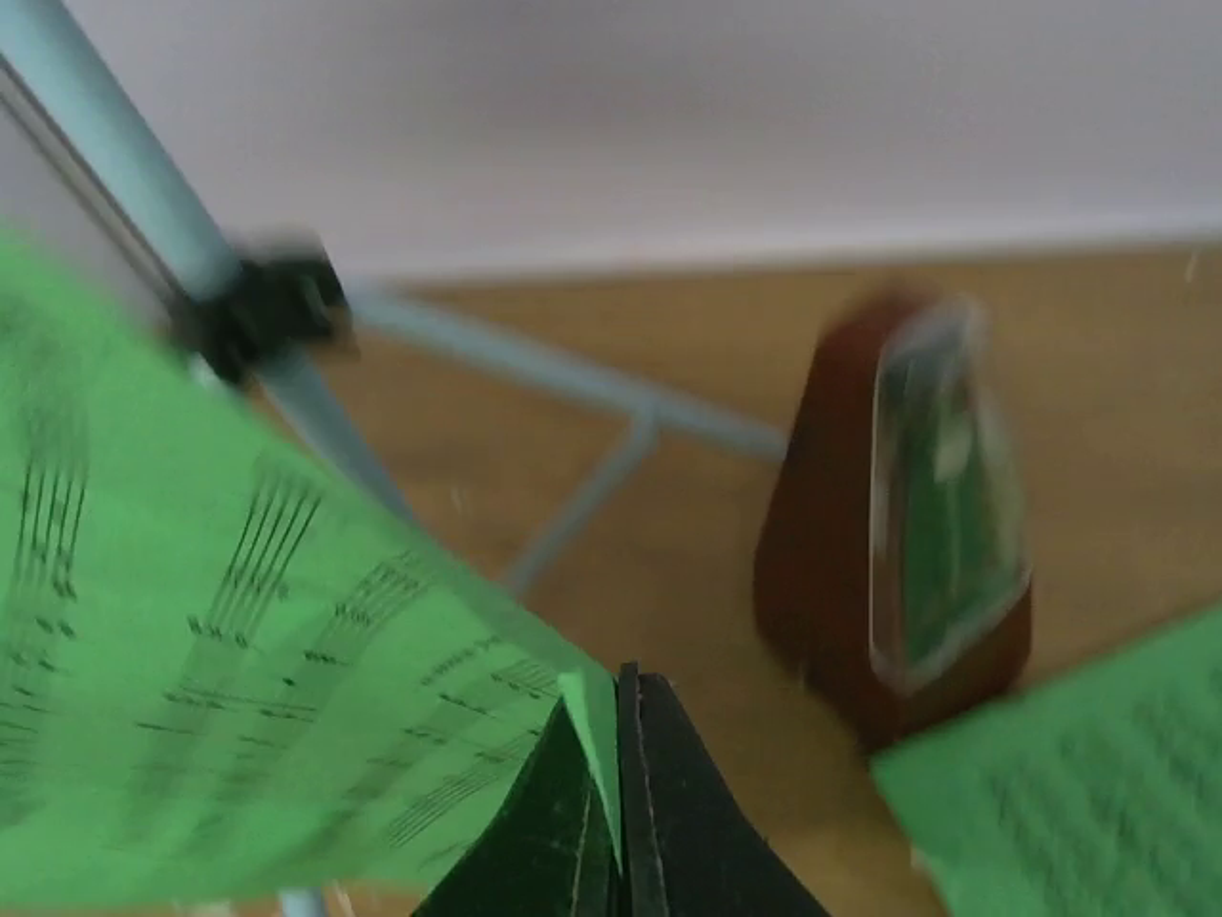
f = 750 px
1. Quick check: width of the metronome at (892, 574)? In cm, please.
~10.2 centimetres
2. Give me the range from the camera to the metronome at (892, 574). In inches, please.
~10.5 inches
